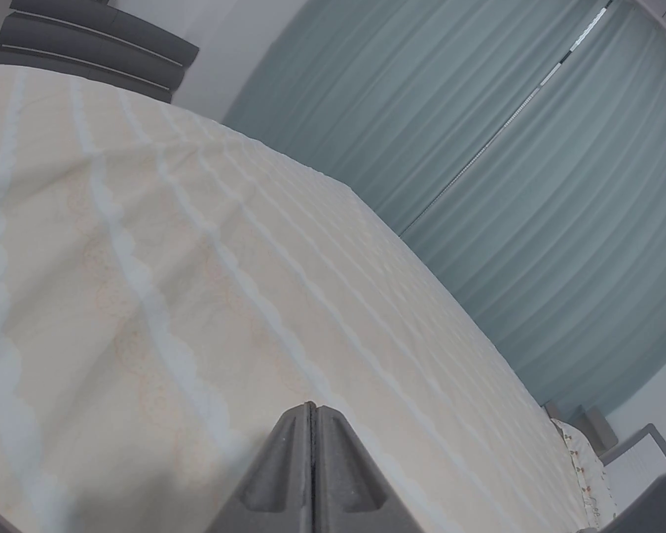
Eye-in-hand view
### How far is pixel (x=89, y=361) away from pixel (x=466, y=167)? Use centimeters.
roughly 153 centimeters

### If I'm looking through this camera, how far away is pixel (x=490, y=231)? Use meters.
I'd estimate 1.22 meters.

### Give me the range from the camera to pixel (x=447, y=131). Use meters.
The camera is 1.26 meters from pixel (x=447, y=131).

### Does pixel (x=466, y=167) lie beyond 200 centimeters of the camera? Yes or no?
no

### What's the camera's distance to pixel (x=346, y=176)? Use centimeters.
Somewhere near 151 centimeters.

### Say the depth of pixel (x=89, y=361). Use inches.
Maybe 3 inches.

